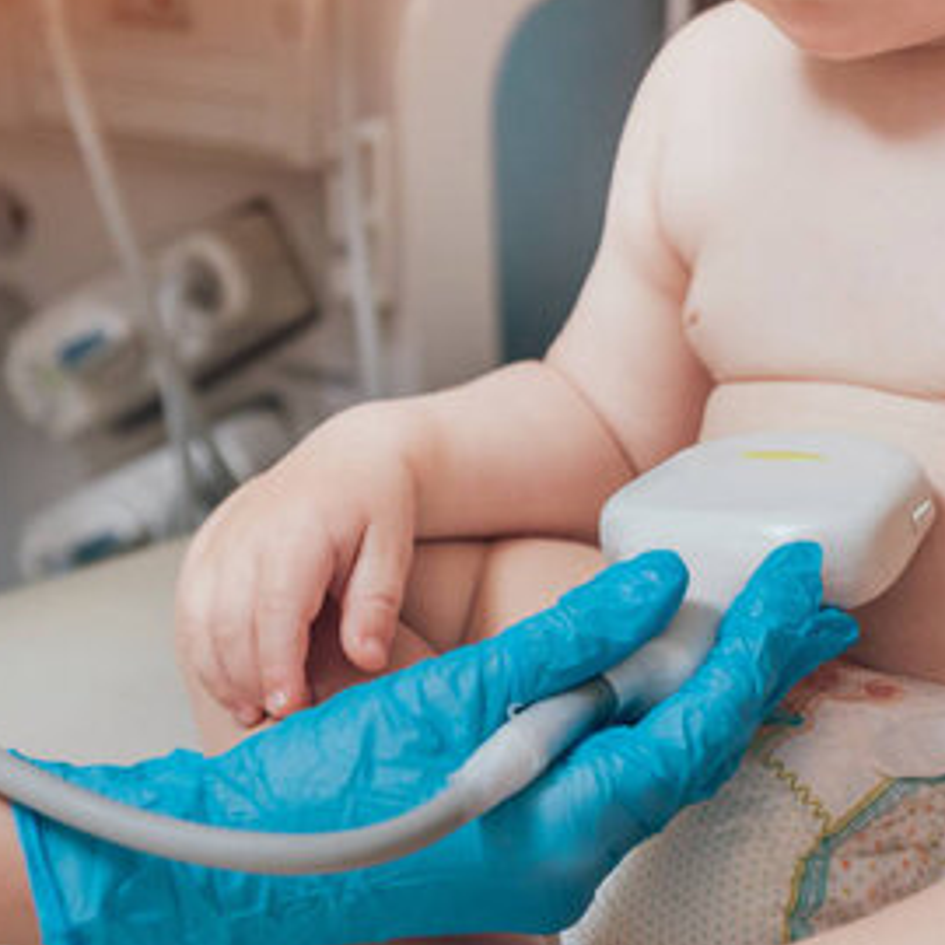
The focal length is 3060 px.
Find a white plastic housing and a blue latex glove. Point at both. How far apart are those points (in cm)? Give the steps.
White plastic housing: pixel (757, 523), depth: about 70.7 cm
Blue latex glove: pixel (400, 771), depth: about 65.9 cm
Difference in the image plane: about 9.3 cm
Depth difference = 70.7 - 65.9 = 4.8 cm
Distance = sqrt(difference in the image plane^2 + depth difference^2) = sqrt(9.3^2 + 4.8^2) = 10.5 cm
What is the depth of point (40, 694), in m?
0.862
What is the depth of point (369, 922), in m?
0.650
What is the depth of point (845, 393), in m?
0.773
